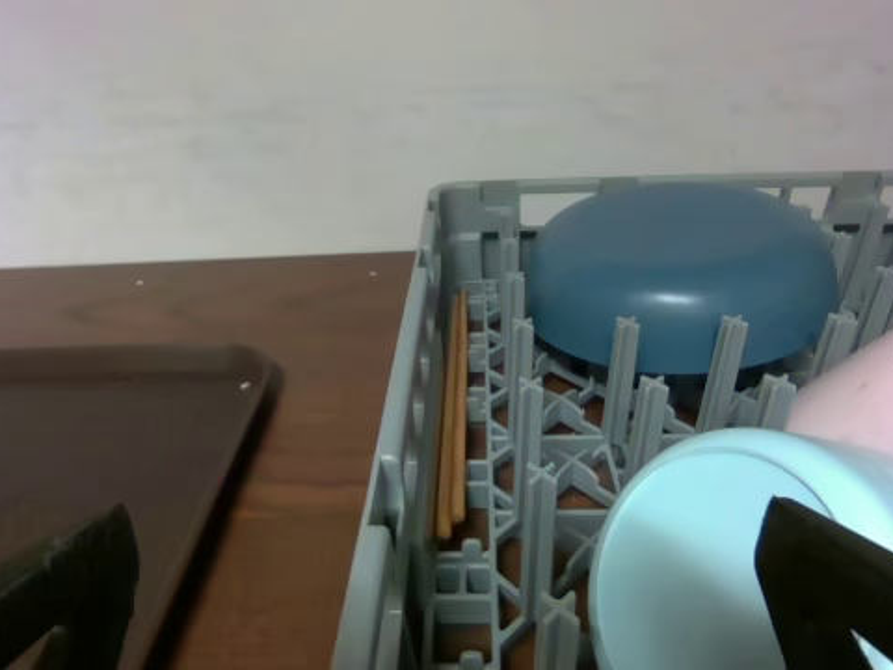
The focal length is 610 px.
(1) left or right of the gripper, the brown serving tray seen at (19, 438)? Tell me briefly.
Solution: For the brown serving tray, it's left.
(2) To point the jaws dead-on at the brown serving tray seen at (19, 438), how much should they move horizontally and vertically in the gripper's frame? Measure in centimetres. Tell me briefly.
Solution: You'd move 27.5 cm to the left and 14.8 cm down.
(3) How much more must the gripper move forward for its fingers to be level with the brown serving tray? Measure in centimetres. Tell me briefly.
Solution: Around 24.4 cm to go.
